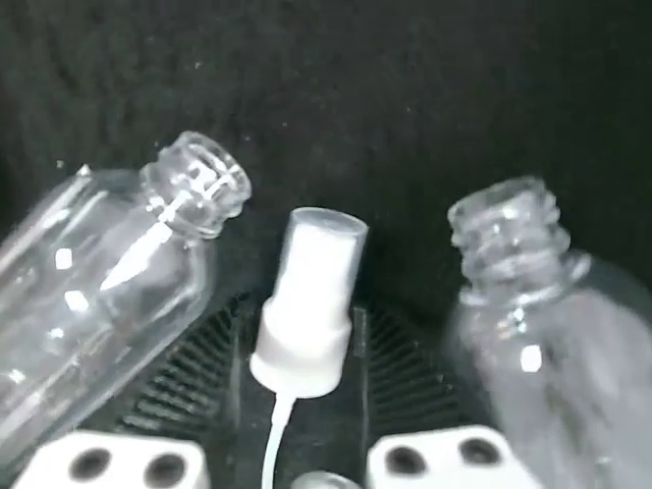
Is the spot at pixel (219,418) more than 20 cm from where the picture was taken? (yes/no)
no
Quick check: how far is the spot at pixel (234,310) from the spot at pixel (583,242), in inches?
approximately 3.4 in
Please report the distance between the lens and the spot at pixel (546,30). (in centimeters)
approximately 10.0 cm
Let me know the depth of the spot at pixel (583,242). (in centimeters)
approximately 10.9 cm
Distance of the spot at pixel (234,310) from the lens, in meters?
approximately 0.117 m
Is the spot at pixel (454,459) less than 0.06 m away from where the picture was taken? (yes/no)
no
